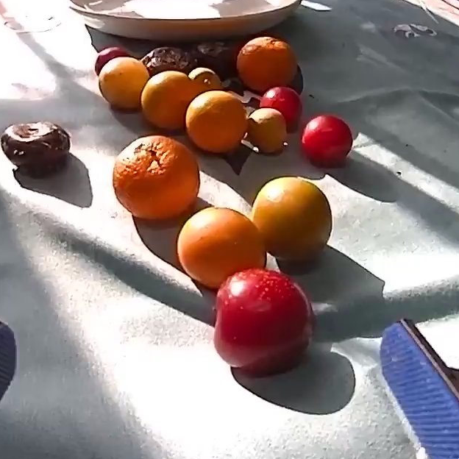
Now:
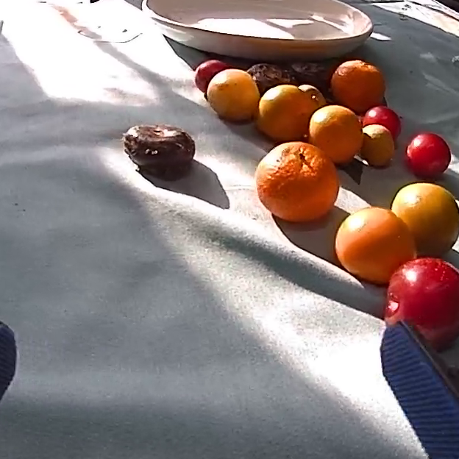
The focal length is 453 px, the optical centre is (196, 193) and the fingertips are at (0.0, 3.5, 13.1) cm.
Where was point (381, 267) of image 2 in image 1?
[219, 273]
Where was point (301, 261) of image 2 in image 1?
[139, 265]
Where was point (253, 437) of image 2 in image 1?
[33, 446]
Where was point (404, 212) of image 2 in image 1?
[258, 212]
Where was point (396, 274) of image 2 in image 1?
[223, 285]
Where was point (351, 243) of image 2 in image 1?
[189, 246]
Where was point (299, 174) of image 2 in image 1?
[146, 172]
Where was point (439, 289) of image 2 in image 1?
[265, 305]
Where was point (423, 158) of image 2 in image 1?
[318, 144]
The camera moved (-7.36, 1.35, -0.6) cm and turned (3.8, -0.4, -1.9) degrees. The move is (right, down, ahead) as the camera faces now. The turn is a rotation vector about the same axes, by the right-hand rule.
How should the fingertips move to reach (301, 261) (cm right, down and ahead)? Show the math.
Same point in image 1: (139, 265)
Lens distortion: small
Corrected for the turn = (139, 265) rotated by (-3.8, 0.4, 1.9) degrees = (139, 294)
Shift in x = 139 − 301 = -162 px
Pixels from centre = 139 − 196 = -57 px
Depth = (focal length × move right − pixels from centre × move ahead) / shift = (453 × (-7.36) − (-57) × (-0.6)) / (-162) = (-3334.08 − 34.2) / (-162) = -3368.28 / (-162) = 20.8 cm
Right of the camera = (x − centre x) × depth / focal length = (301 − 196) × 20.8 / 453 = 4.8 cm
Down from the camera = (y − centre y) × depth / focal length = (261 − 193) × 20.8 / 453 = 3.1 cm
From the fingertips = (right, down, depth) − fingertips = (4.8, 3.1, 20.8) − (0.0, 3.5, 13.1) = (4.8, -0.4, 7.7) cm
Between the fingers? no
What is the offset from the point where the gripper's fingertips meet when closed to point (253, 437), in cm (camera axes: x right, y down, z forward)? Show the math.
Same point in image 1: (33, 446)
Lens distortion: too large to triangulate
Estimated depth ≈ 13.5 cm
Right of the camera ≈ 1.9 cm
Down from the camera ≈ 8.2 cm
From the fingertips = (right, down, depth) − fingertips = (1.9, 8.2, 13.5) − (0.0, 3.5, 13.1) = (1.9, 4.7, 0.4) cm
Between the fingers? no
